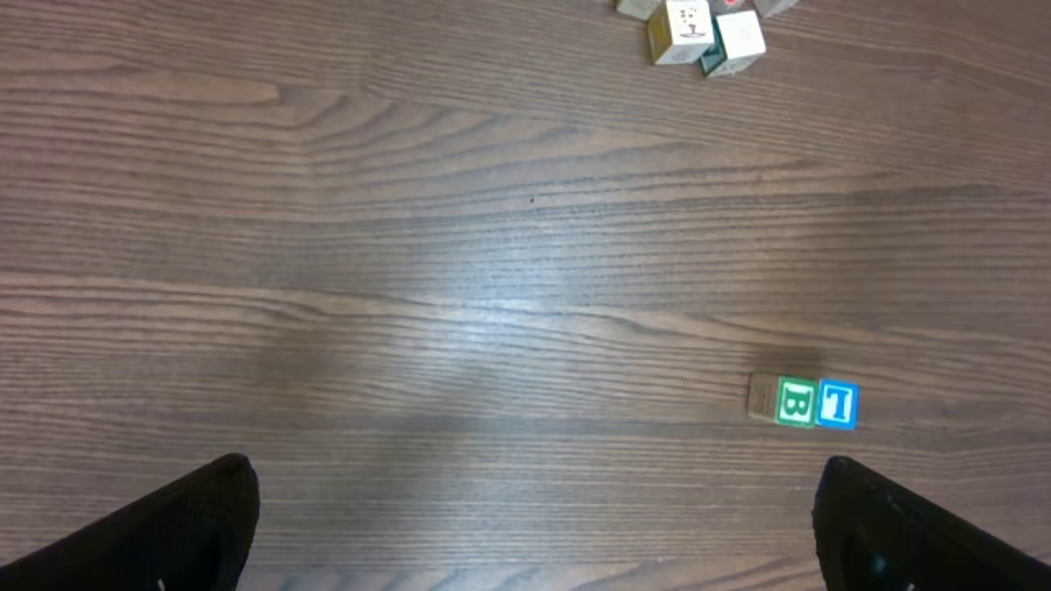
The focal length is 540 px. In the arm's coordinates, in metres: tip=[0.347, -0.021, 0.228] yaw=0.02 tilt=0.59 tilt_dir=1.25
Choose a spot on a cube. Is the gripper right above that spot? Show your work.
Cube: at (680, 23)
Where the gripper would land: (440, 386)
Gap right in the picture ≈ 0.145 m
Gap up in the picture ≈ 0.232 m
Picture right, in the arm's axes = (cos(yaw), sin(yaw)) = (cos(0.02), sin(0.02)) = (1.000, 0.020)
Picture up, in the arm's axes = (-sin(yaw), cos(yaw)) = (-0.020, 1.000)
Move = gap right × picture right + gap up × picture up = 0.145 × (1.000, 0.020) + 0.232 × (-0.020, 1.000) = (0.140, 0.235) m
Target = tip + move = (0.347, -0.021) + (0.140, 0.235) = (0.487, 0.214) m
Distance to move = √(0.140² + 0.235²) = 0.274 m
Lined up (within 0.02 m)? 0.274 ≥ 0.02, so no
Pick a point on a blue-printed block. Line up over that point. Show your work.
Blue-printed block: at (841, 393)
Where the gripper would land: (440, 386)
Gap right in the picture ≈ 0.256 m
Gap up in the picture ≈ -0.005 m
Picture right, in the arm's axes = (cos(yaw), sin(yaw)) = (cos(0.02), sin(0.02)) = (1.000, 0.020)
Picture up, in the arm's axes = (-sin(yaw), cos(yaw)) = (-0.020, 1.000)
Move = gap right × picture right + gap up × picture up = 0.256 × (1.000, 0.020) + (-0.005) × (-0.020, 1.000) = (0.256, 0.000) m
Target = tip + move = (0.347, -0.021) + (0.256, 0.000) = (0.603, -0.021) m
Distance to move = √(0.256² + 0.000²) = 0.256 m
Lined up before moving (within 0.02 m)? 0.256 ≥ 0.02, so no
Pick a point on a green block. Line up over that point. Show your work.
Green block: at (797, 391)
Where the gripper would land: (440, 386)
Gap right in the picture ≈ 0.223 m
Gap up in the picture ≈ -0.003 m
Picture right, in the arm's axes = (cos(yaw), sin(yaw)) = (cos(0.02), sin(0.02)) = (1.000, 0.020)
Picture up, in the arm's axes = (-sin(yaw), cos(yaw)) = (-0.020, 1.000)
Move = gap right × picture right + gap up × picture up = 0.223 × (1.000, 0.020) + (-0.003) × (-0.020, 1.000) = (0.223, 0.001) m
Target = tip + move = (0.347, -0.021) + (0.223, 0.001) = (0.570, -0.020) m
Distance to move = √(0.223² + 0.001²) = 0.223 m
Lined up before moving (within 0.02 m)? 0.223 ≥ 0.02, so no
